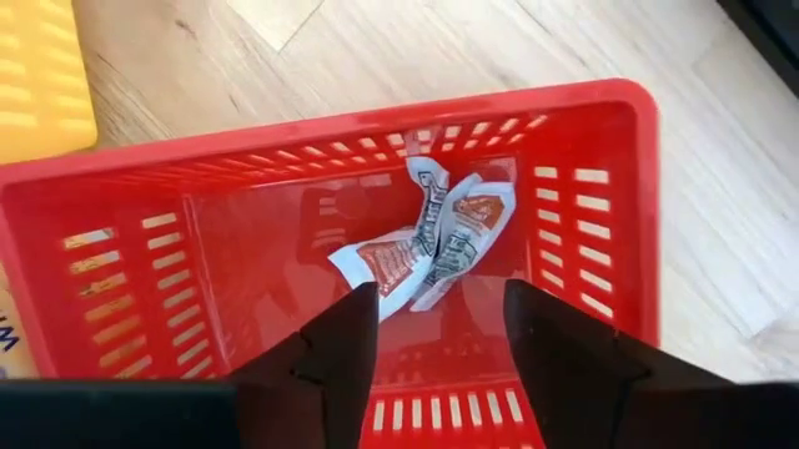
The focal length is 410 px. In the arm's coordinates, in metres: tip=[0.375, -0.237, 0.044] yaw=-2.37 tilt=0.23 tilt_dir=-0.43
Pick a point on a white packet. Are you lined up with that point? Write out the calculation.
White packet: at (476, 218)
Where the gripper would land: (438, 268)
Gap right in the picture ≈ 0.012 m
Gap up in the picture ≈ 0.017 m
Picture right, in the arm's axes = (cos(yaw), sin(yaw)) = (cos(-2.37), sin(-2.37)) = (-0.717, -0.697)
Picture up, in the arm's axes = (-sin(yaw), cos(yaw)) = (0.697, -0.717)
Move = gap right × picture right + gap up × picture up = 0.012 × (-0.717, -0.697) + 0.017 × (0.697, -0.717) = (0.003, -0.021) m
Target = tip + move = (0.375, -0.237) + (0.003, -0.021) = (0.378, -0.258) m
Distance to move = √(0.003² + (-0.021)²) = 0.021 m
Lined up (within 0.02 m)? 0.021 ≥ 0.02, so no
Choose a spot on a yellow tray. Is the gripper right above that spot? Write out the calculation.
Yellow tray: at (48, 129)
Where the gripper would land: (438, 268)
Gap right in the picture ≈ -0.119 m
Gap up in the picture ≈ 0.046 m
Picture right, in the arm's axes = (cos(yaw), sin(yaw)) = (cos(-2.37), sin(-2.37)) = (-0.717, -0.697)
Picture up, in the arm's axes = (-sin(yaw), cos(yaw)) = (0.697, -0.717)
Move = gap right × picture right + gap up × picture up = -0.119 × (-0.717, -0.697) + 0.046 × (0.697, -0.717) = (0.117, 0.050) m
Target = tip + move = (0.375, -0.237) + (0.117, 0.050) = (0.492, -0.187) m
Distance to move = √(0.117² + 0.050²) = 0.127 m
Lined up (within 0.02 m)? 0.127 ≥ 0.02, so no
